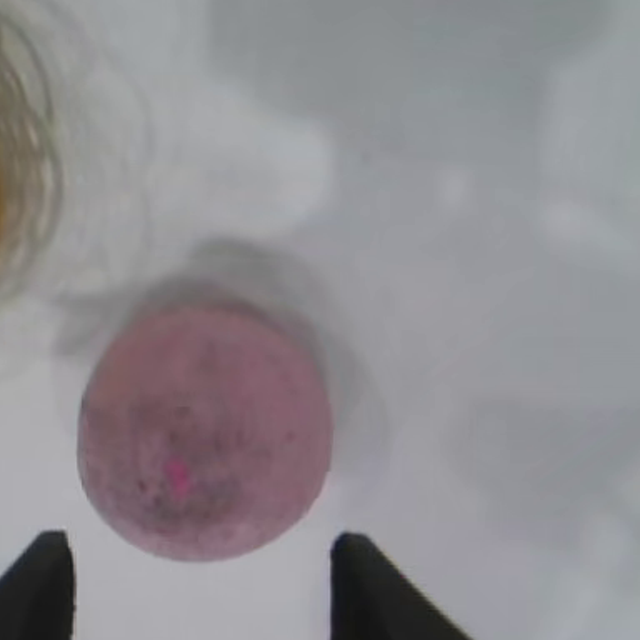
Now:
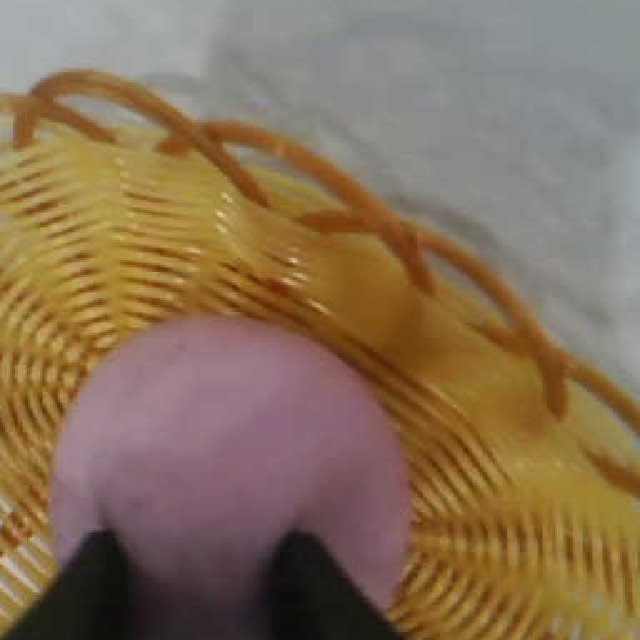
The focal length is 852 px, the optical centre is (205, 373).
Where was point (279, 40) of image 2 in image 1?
out of view
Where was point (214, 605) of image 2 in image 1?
out of view
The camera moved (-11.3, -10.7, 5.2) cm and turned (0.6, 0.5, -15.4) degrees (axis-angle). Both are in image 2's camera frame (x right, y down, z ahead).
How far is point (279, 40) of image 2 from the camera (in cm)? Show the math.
In image 1: out of view, so can't triangulate
Depth ~ 17.0 cm
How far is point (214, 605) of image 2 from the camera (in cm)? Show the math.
In image 1: out of view, so can't triangulate
Depth ~ 12.4 cm
